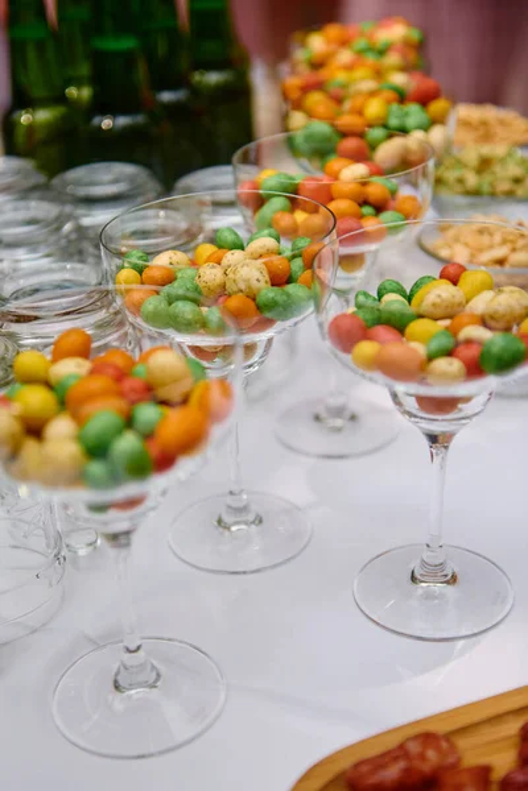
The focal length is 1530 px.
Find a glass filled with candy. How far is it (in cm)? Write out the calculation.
Pixel: (239, 299)
Edges: (207, 194), (247, 571)
Size in pixels = sqrt((247 - 207)^2 + (571 - 194)^2) = 379 px
True size: about 17.9 cm
Depth = focal length * true size / size in pixels = 1530 * 17.9 / 379 = 72.3 cm
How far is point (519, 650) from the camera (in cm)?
66.7
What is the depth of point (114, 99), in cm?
97.5
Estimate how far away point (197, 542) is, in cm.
76.5
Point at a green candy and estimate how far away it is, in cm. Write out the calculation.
Pixel: (100, 433)
Edges: (86, 451), (116, 413)
Size in pixels = sqrt((116 - 86)^2 + (451 - 413)^2) = 48 px
True size: about 1.8 cm
Depth = focal length * true size / size in pixels = 1530 * 1.8 / 48 = 57.4 cm
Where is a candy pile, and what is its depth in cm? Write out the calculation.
Pixel: (223, 282)
Edges: (126, 298), (310, 266)
Size in pixels = sqrt((310 - 126)^2 + (298 - 266)^2) = 187 px
True size: about 8.3 cm
Depth = focal length * true size / size in pixels = 1530 * 8.3 / 187 = 67.9 cm
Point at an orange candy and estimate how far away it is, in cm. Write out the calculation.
Pixel: (181, 430)
Edges: (159, 447), (205, 413)
Size in pixels = sqrt((205 - 159)^2 + (447 - 413)^2) = 57 px
True size: about 2.1 cm
Depth = focal length * true size / size in pixels = 1530 * 2.1 / 57 = 56.4 cm
